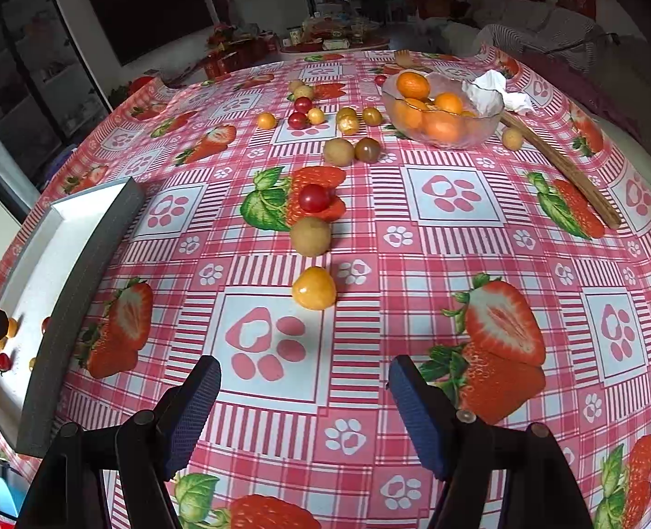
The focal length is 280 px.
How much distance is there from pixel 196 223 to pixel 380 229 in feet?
0.488

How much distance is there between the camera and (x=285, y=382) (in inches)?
5.36

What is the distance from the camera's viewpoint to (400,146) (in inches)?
9.67

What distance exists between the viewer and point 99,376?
14.4 centimetres

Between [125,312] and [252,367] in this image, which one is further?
[125,312]

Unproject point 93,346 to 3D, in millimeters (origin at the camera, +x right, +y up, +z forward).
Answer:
(-180, -61, 159)

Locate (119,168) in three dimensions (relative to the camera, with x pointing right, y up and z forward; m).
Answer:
(-0.315, 0.159, 0.339)

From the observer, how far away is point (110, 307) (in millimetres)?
179

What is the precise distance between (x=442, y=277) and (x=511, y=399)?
83 millimetres

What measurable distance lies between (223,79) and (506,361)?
0.696 m

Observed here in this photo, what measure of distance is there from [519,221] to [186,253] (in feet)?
0.846

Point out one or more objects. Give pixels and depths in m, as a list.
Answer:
- yellow cherry tomato (313,288): 0.147 m

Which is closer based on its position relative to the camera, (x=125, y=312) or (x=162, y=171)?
(x=125, y=312)

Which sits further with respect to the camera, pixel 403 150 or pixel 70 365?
pixel 403 150

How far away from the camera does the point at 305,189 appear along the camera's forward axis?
19.7 cm

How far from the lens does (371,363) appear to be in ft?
0.449

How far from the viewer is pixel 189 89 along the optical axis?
528 mm

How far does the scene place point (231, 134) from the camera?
31.2 centimetres
